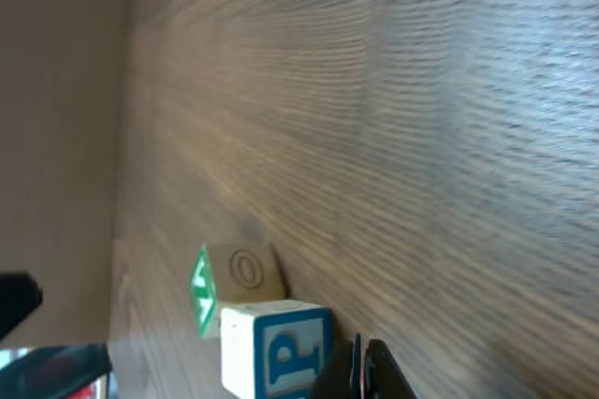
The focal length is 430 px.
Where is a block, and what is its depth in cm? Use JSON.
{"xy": [234, 274], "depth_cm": 17.3}
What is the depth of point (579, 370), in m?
0.081
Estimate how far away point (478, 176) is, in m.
0.101
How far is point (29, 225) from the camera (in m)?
0.569
